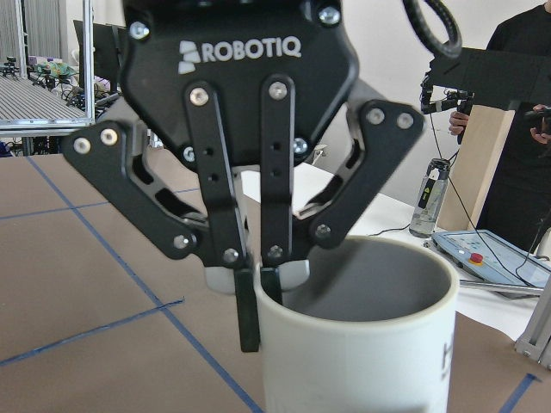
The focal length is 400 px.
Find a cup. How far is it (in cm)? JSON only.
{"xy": [358, 340], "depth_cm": 13.4}
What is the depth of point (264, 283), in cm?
15.7
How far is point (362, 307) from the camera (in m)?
0.197
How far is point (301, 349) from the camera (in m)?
0.143
